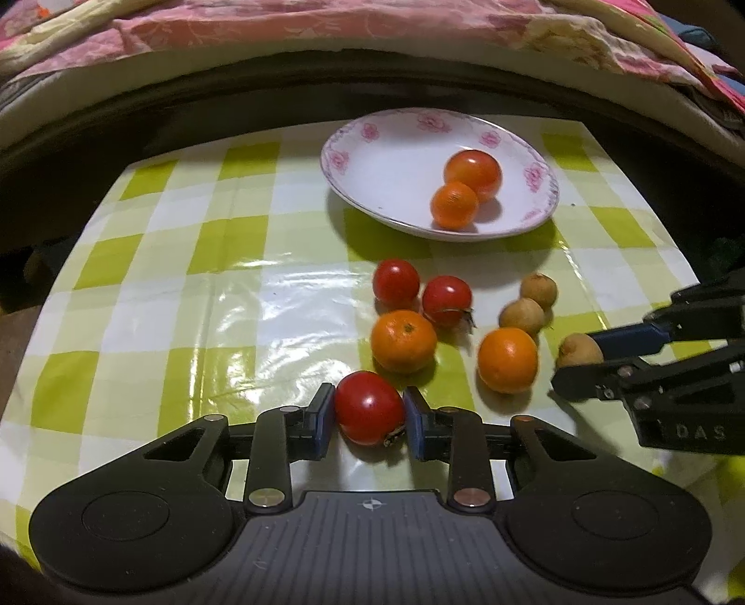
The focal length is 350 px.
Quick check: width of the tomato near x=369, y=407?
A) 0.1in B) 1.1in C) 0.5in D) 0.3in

B

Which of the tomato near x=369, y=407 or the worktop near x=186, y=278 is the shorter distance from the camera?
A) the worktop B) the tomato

B

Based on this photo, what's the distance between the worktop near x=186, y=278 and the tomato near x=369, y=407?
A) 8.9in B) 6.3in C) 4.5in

B

